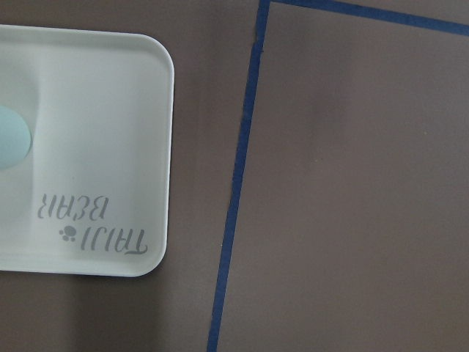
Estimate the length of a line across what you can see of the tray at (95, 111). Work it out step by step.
True span ≈ 22.9 cm
Edges: (78, 274), (88, 30)
Span in pixels = √((88 - 78)² + (274 - 30)²) = 244 px
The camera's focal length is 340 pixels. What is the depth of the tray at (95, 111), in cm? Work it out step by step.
Depth = focal length × true span / span in pixels = 340 × 22.9 / 244 = 31.9 cm
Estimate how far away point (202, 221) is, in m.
0.33
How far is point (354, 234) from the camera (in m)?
0.34
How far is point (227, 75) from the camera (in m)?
0.32
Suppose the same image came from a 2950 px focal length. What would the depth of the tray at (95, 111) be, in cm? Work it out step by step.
Depth = focal length × true span / span in pixels = 2950 × 22.9 / 244 = 276.9 cm
